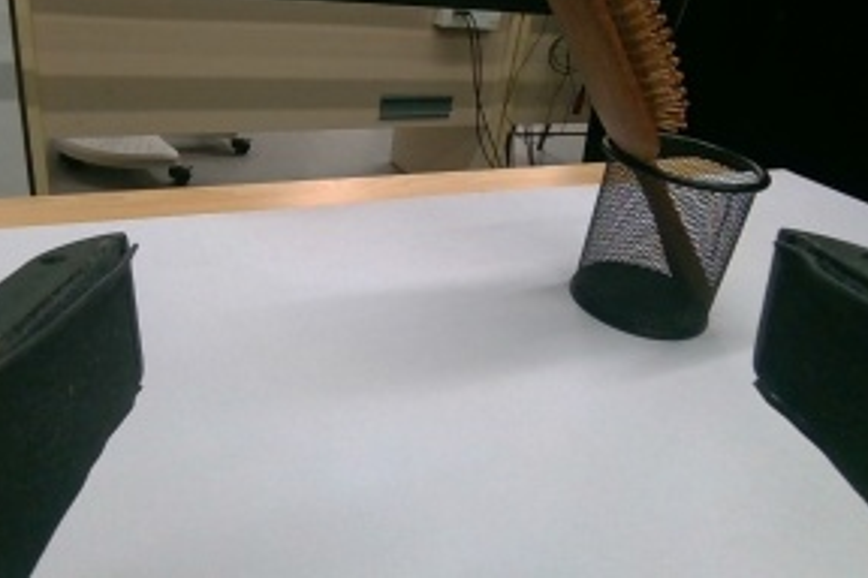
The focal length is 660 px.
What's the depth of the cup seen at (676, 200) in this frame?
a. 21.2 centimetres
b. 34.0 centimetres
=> b. 34.0 centimetres
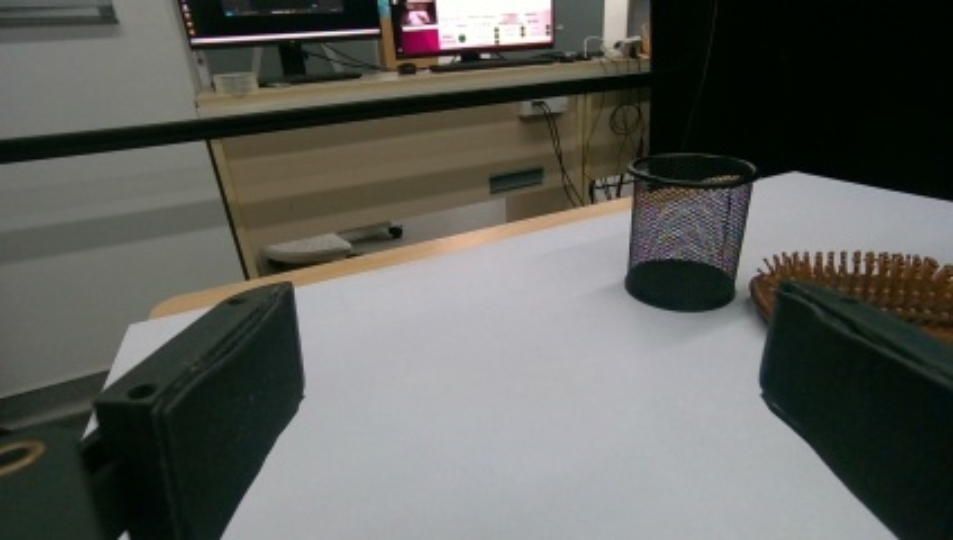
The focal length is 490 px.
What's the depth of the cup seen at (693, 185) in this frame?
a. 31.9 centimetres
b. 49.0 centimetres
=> a. 31.9 centimetres
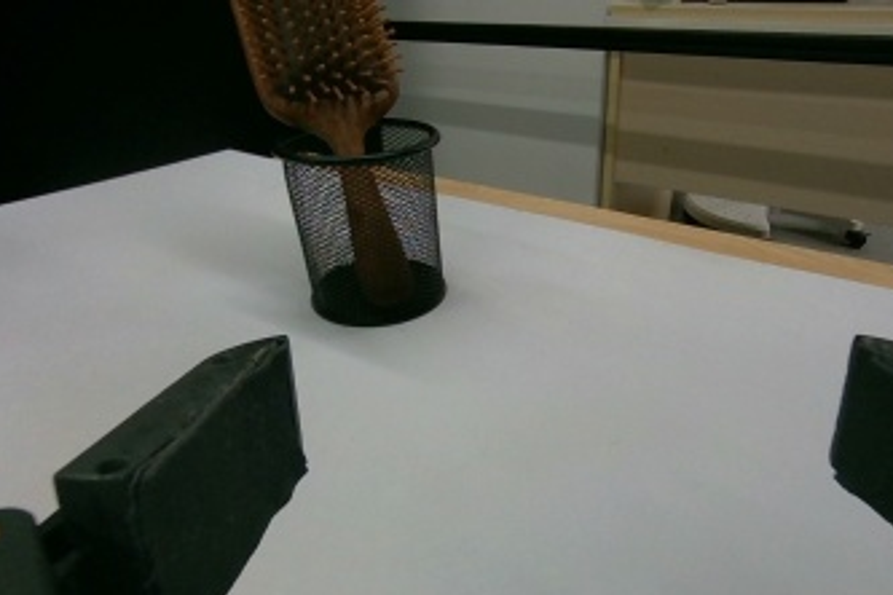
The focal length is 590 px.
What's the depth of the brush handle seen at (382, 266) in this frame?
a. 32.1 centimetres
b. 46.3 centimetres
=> a. 32.1 centimetres
